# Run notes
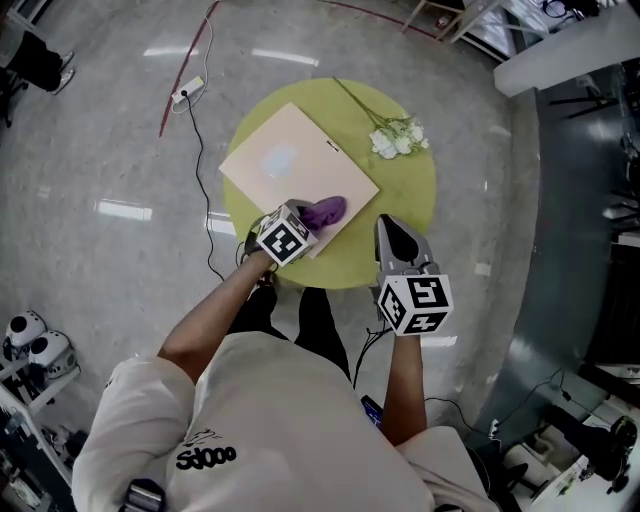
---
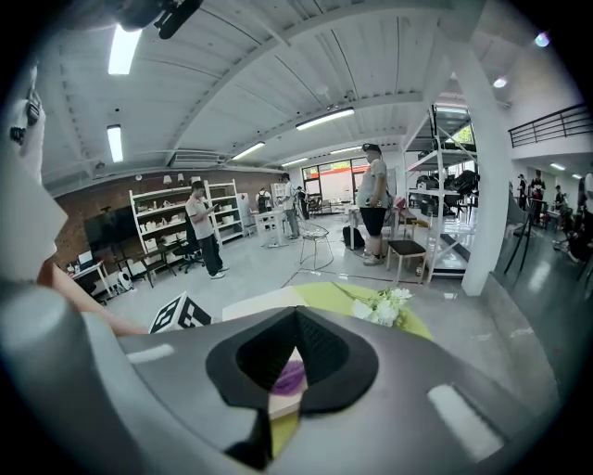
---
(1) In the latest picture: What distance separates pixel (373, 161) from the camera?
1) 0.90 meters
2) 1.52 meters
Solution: 2
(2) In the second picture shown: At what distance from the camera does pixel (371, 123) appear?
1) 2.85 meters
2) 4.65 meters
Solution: 1
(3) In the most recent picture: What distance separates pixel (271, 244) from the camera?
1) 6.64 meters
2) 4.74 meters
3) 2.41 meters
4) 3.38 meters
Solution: 4
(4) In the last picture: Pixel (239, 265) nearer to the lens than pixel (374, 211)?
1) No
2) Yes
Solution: 1
